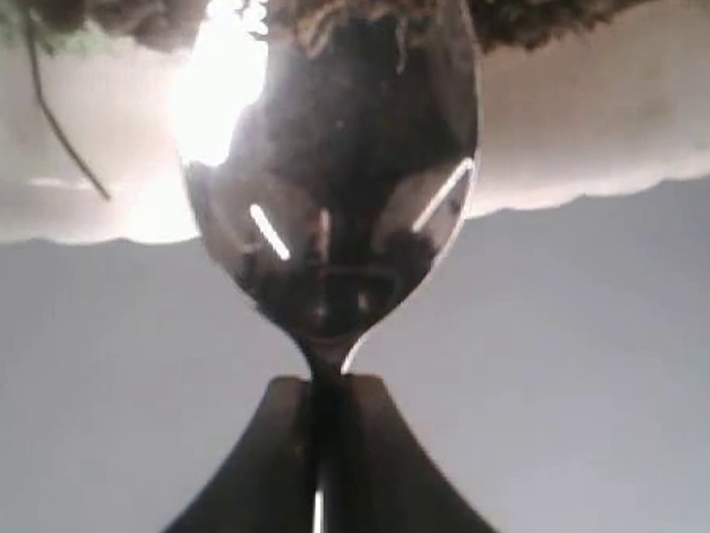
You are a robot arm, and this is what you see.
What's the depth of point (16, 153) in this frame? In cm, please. ~11.7 cm.
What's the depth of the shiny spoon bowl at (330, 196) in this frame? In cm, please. ~10.7 cm.
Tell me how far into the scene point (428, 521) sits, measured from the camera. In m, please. ~0.079 m.
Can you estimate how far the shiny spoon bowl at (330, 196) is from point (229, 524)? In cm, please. ~4.7 cm.
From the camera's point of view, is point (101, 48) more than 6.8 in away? No.
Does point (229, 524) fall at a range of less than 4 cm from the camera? No.
